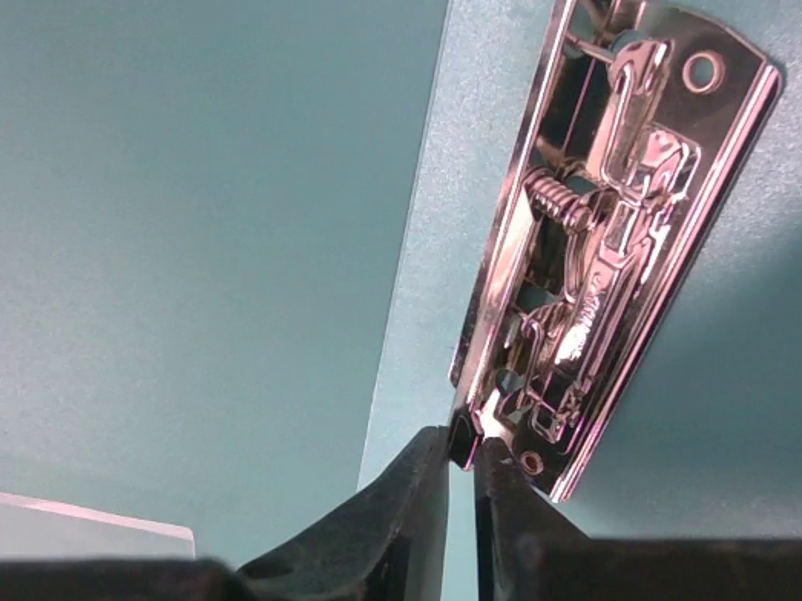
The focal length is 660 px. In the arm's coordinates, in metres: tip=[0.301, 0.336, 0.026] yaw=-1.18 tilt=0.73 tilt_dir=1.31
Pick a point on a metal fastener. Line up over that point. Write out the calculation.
Metal fastener: at (611, 230)
Going straight down, the gripper lands at: (480, 429)
Error right in the picture ≈ 0.033 m
Error up in the picture ≈ 0.054 m
Picture right, in the arm's axes = (cos(yaw), sin(yaw)) = (cos(-1.18), sin(-1.18)) = (0.381, -0.925)
Picture up, in the arm's axes = (-sin(yaw), cos(yaw)) = (0.925, 0.381)
Move = error right · picture right + error up · picture up = 0.033 · (0.381, -0.925) + 0.054 · (0.925, 0.381) = (0.063, -0.010) m
Target = tip + move = (0.301, 0.336) + (0.063, -0.010) = (0.364, 0.326) m
Distance to move = √(0.063² + (-0.010)²) = 0.064 m
Lined up already (within 0.02 m)? 0.064 ≥ 0.02, so no
